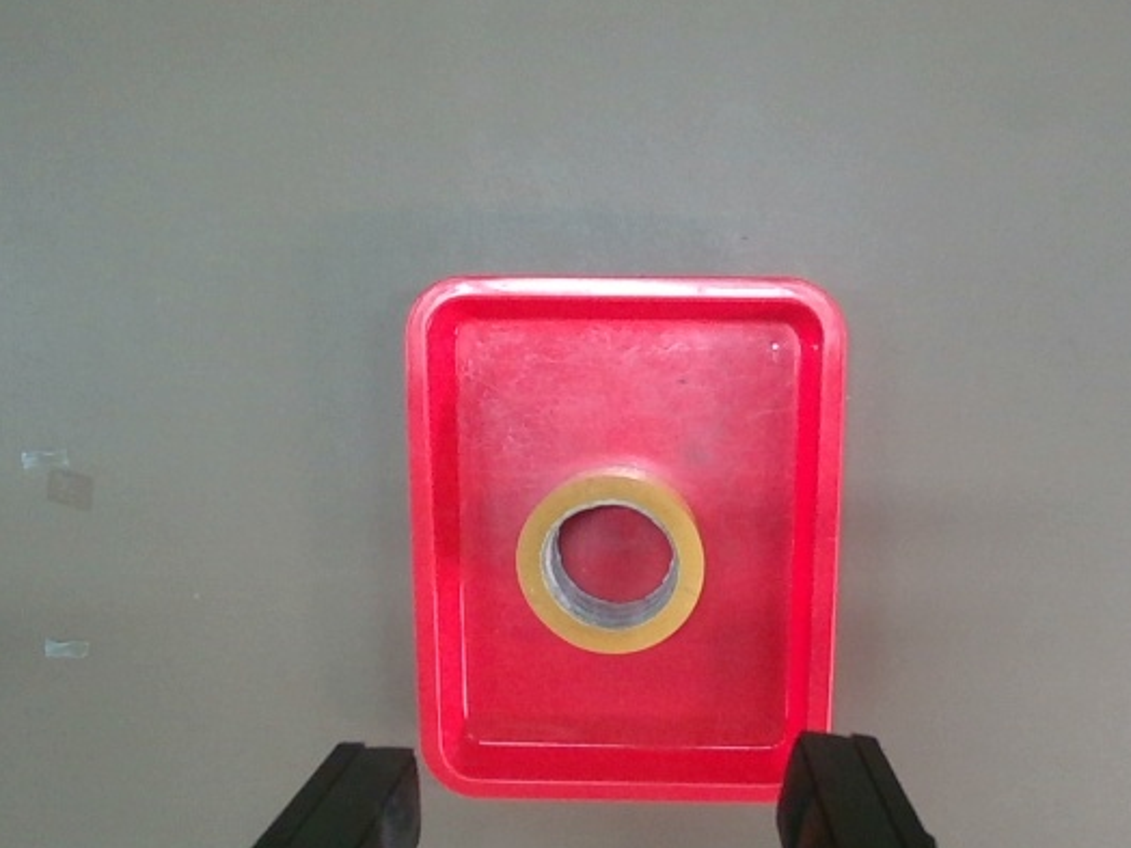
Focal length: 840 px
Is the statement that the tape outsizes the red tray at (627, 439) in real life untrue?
yes
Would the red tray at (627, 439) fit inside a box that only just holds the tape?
no
